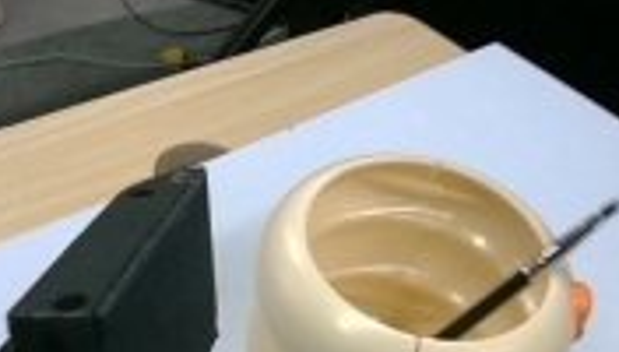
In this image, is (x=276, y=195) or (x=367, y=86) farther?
(x=367, y=86)

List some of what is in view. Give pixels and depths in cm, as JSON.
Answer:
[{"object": "thin black stick", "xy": [522, 272], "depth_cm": 23.9}, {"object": "holder", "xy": [406, 339], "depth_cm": 20.5}]

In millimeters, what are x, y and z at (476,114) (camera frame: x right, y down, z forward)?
(106, -39, 476)

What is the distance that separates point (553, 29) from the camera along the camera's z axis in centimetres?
106.9

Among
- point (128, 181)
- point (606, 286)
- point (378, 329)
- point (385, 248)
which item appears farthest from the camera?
point (128, 181)

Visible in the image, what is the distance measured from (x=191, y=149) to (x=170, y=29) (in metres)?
1.443

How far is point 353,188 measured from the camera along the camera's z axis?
0.268 meters

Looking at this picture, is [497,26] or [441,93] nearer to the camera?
[441,93]

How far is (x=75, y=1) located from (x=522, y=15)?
114.5cm

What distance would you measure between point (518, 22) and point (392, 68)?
651 millimetres

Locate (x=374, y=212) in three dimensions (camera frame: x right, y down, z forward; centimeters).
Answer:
(2.5, 1.4, 28.1)

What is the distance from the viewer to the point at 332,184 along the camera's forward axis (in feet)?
0.837

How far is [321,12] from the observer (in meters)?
1.456

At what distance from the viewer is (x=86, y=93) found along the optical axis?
5.213 feet

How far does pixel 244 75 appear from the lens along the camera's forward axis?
50.8 centimetres

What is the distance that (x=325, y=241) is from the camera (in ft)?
0.914

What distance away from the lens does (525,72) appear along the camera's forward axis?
52.5 centimetres

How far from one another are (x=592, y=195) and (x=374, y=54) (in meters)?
0.196
